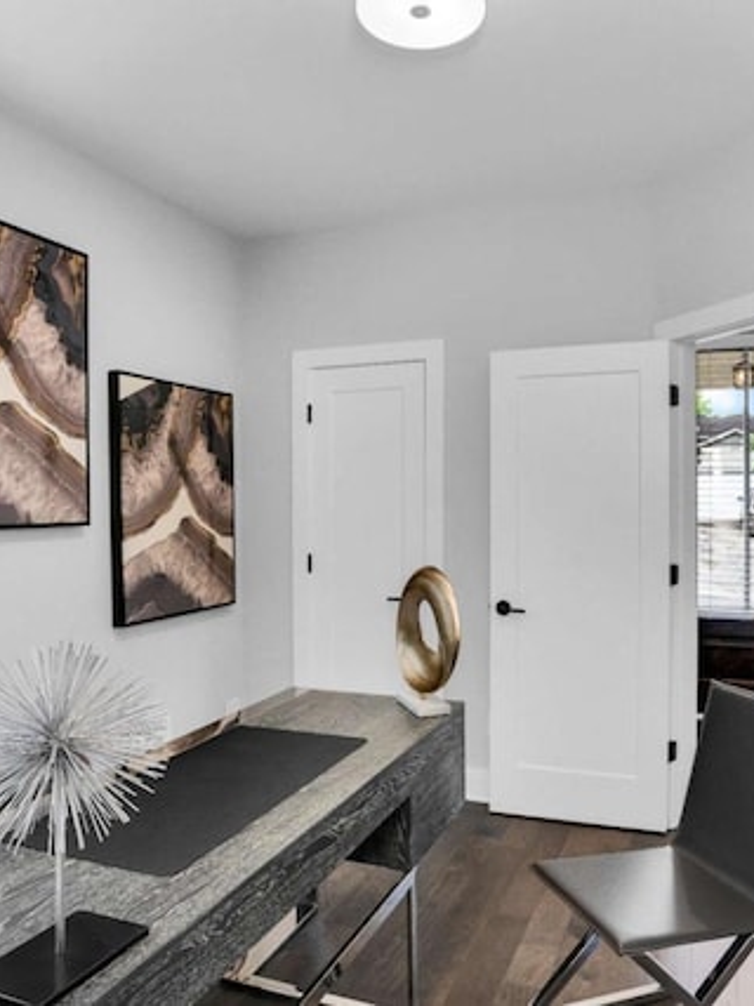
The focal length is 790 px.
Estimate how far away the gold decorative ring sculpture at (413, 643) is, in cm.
219.5
